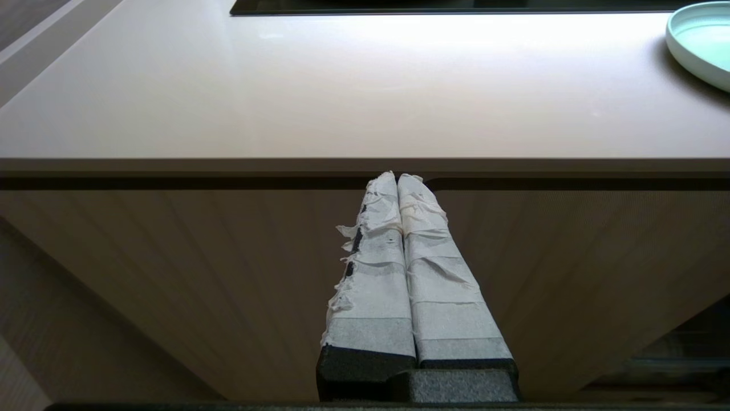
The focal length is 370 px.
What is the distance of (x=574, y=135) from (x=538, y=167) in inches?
1.40

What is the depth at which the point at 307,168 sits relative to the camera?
0.684 ft

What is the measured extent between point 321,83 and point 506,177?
0.447 feet

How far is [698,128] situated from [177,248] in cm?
33.9

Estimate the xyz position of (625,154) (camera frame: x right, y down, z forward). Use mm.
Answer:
(147, -32, 207)

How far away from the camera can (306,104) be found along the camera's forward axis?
0.776 feet

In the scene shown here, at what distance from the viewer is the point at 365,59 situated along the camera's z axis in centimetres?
27.3

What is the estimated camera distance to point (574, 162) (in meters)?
0.205

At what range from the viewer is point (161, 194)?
0.227 m

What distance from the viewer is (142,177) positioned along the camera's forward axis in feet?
0.707

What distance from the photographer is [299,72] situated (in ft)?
0.860

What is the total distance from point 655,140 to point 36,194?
0.369m

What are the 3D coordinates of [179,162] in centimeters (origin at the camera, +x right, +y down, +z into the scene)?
(-10.6, -2.7, 20.9)

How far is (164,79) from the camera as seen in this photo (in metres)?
0.257

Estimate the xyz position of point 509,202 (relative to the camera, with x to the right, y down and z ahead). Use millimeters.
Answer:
(87, -5, 226)

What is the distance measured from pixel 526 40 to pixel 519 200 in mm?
157

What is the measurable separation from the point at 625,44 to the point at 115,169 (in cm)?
38.1

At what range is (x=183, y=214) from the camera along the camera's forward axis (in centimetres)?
22.8
